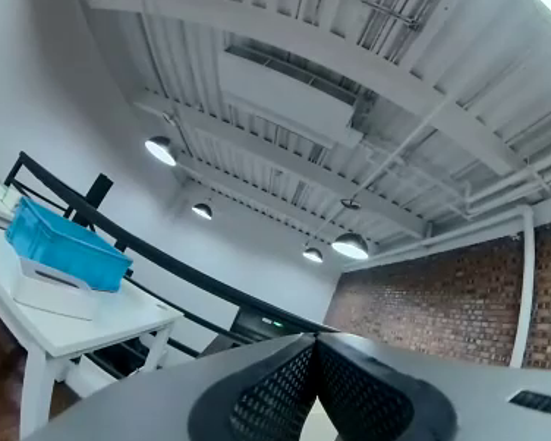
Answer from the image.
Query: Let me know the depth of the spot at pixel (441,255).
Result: 2.68 meters.
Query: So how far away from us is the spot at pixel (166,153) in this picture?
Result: 3.07 meters.
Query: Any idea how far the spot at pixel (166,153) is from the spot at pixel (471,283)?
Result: 4.38 meters.
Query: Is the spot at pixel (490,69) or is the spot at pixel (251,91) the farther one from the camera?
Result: The spot at pixel (251,91).
